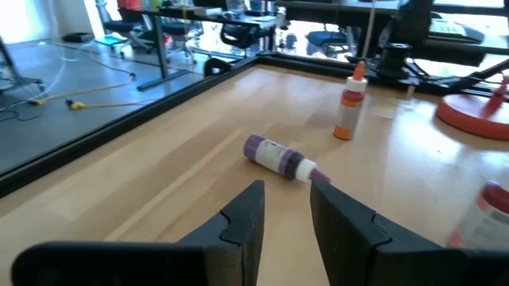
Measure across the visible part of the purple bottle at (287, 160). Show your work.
True size ~ 3.5 cm
Opposite edges: (280, 174), (293, 150)
Apparent size = sqrt((293 - 280)**2 + (174 - 150)**2) = 27 px
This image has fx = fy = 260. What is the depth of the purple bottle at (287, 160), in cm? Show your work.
Distance from the camera = focal length * true size / apparent size = 260 * 3.5 / 27 = 33.7 cm
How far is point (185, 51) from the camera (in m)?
3.630
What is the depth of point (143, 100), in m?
2.578
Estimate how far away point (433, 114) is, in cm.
51.9
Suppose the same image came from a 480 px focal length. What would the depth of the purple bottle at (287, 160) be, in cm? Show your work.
Distance from the camera = focal length * true size / apparent size = 480 * 3.5 / 27 = 62.2 cm
